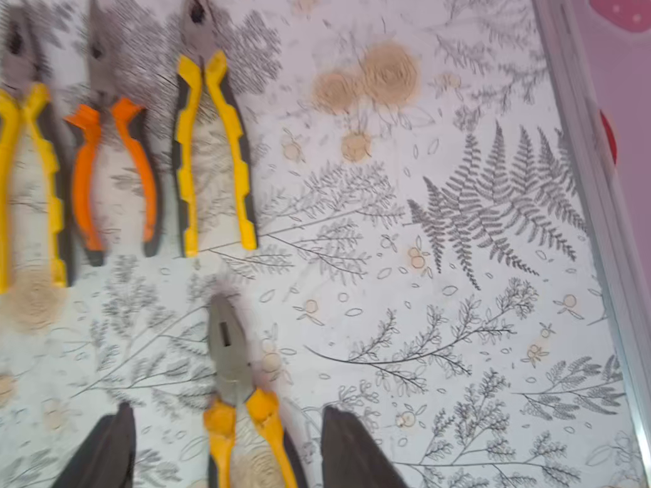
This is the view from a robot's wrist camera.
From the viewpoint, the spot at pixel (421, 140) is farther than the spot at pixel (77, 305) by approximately 2.8 inches.
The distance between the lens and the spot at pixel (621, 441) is 13.3 inches.
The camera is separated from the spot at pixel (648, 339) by 13.6 inches.
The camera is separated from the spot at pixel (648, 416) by 13.5 inches.
